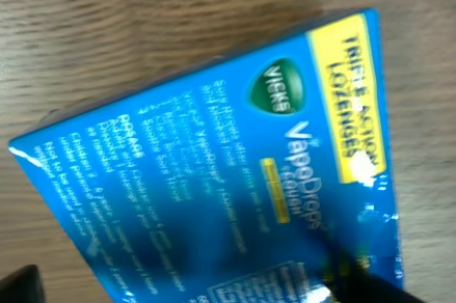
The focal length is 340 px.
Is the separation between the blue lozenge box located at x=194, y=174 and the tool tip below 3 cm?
Nope.

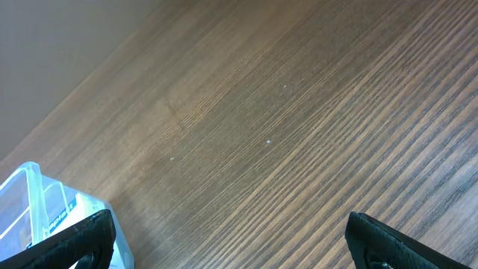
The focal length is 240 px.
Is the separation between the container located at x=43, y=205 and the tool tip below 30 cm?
Yep.

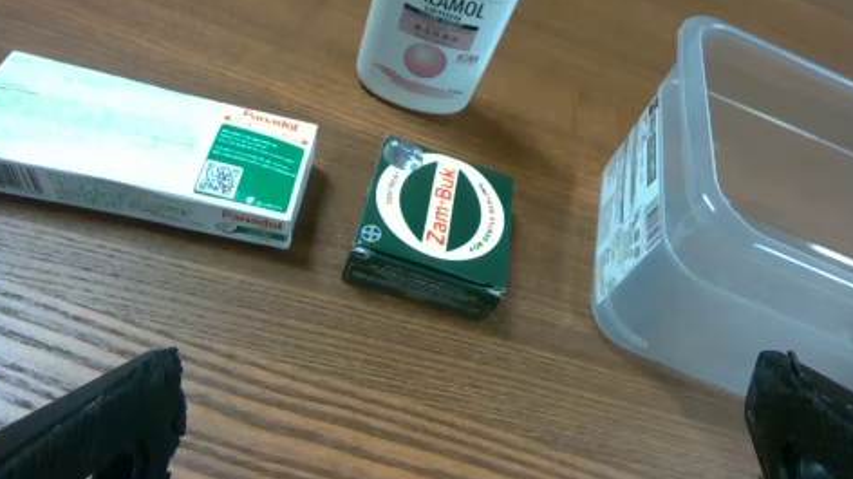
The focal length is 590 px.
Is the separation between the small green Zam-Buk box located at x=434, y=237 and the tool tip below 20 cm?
Yep.

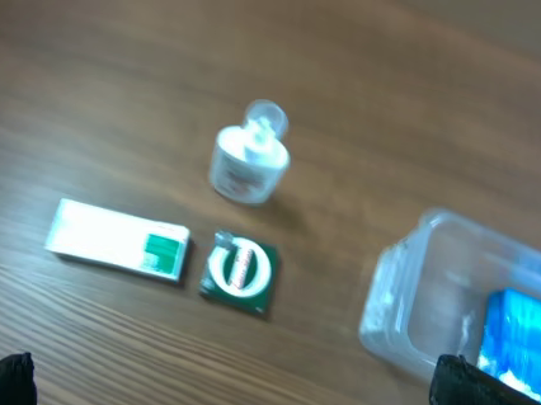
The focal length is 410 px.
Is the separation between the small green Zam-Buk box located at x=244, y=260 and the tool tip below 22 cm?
Nope.

